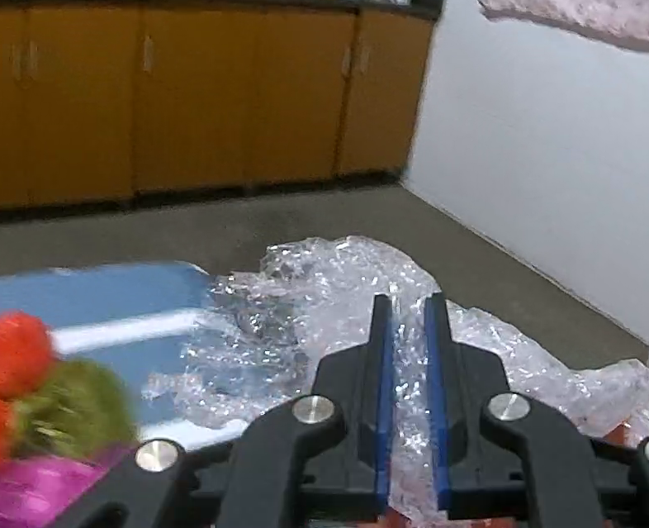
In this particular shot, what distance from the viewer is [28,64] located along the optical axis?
4.108ft

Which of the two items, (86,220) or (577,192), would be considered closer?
(577,192)

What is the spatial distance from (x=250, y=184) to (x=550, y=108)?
1.087 m

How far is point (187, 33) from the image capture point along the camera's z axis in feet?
4.735

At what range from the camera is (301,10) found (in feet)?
5.143

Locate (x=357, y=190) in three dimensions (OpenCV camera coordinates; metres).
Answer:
(0.134, -0.304, 2.090)

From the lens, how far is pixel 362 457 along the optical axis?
7.8 cm

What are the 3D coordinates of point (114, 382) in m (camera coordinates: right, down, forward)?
(-0.133, 0.077, 0.294)

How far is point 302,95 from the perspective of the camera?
174.8 cm

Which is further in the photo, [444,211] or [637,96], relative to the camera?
[444,211]

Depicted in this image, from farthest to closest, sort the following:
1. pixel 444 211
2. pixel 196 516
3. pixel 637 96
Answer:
pixel 444 211 > pixel 637 96 > pixel 196 516

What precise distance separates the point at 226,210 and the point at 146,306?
133.4 cm

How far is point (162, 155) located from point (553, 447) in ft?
5.589

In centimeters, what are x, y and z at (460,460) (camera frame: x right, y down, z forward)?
(2.0, 3.2, 7.5)

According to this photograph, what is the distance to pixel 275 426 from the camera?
0.080 meters

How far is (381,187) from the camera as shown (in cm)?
214.0

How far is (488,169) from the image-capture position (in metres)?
1.745

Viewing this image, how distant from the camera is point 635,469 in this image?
0.065 m

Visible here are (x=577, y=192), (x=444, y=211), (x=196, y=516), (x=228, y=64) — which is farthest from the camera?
(x=444, y=211)

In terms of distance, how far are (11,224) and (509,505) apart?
1.783 m

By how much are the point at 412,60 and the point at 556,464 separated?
2.014 meters

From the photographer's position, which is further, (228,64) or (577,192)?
(228,64)
